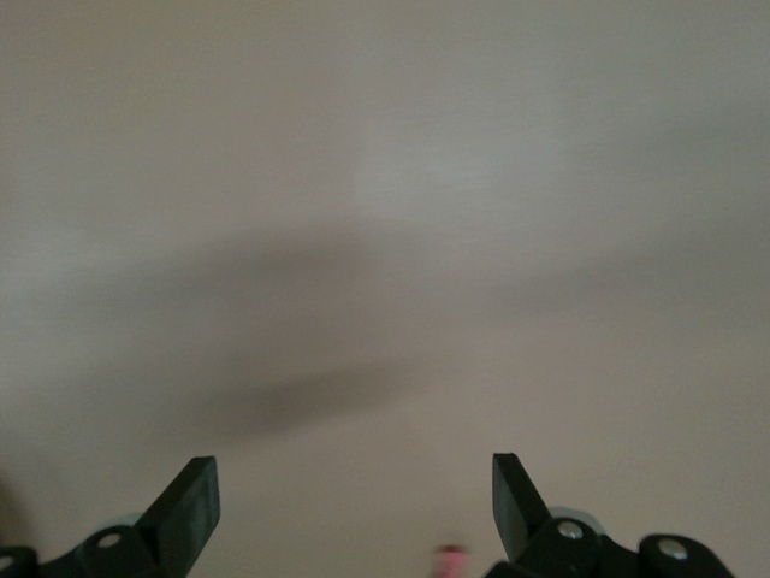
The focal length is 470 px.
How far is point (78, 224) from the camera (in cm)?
29.4
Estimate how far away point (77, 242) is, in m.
0.296
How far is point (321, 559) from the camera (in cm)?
34.0
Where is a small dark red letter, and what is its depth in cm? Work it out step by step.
Position in the image: (451, 559)
Edges: (434, 561), (466, 561)
Size in the image = 466 - 434 = 32 px
Physical size ~ 2.4 cm
Distance from the camera = focal length * physical size / size in the image = 470 * 2.4 / 32 = 35.2 cm
